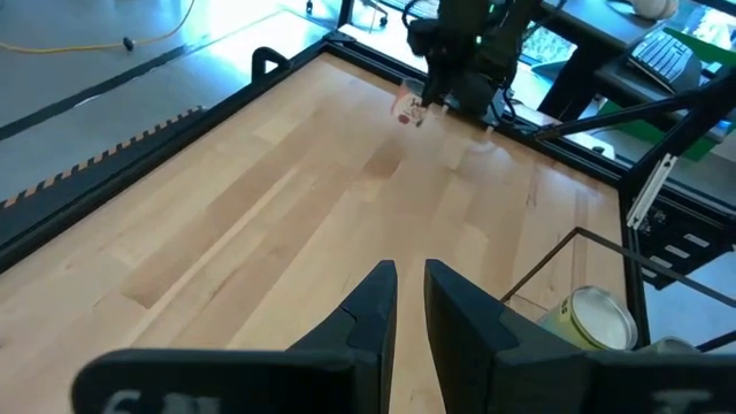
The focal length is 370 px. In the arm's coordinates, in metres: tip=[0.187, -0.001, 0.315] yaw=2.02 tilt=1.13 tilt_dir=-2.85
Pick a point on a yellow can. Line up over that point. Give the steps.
Yellow can: pixel (591, 321)
Spot straight below the gripper: below the image
Offset right in the image ≈ 0.269 m
Offset up in the image ≈ 0.109 m
Image right, in the arm's axes = (cos(yaw), sin(yaw)) = (cos(2.02), sin(2.02)) = (-0.434, 0.901)
Image up, in the arm's axes = (-sin(yaw), cos(yaw)) = (-0.901, -0.434)
Move = offset right × image right + offset up × image up = 0.269 × (-0.434, 0.901) + 0.109 × (-0.901, -0.434) = (-0.215, 0.195) m
Target = tip + move = (0.187, -0.001) + (-0.215, 0.195) = (-0.028, 0.194) m
Distance to move = √((-0.215)² + 0.195²) = 0.290 m
Lined up already (within 0.02 m)? 0.290 ≥ 0.02, so no
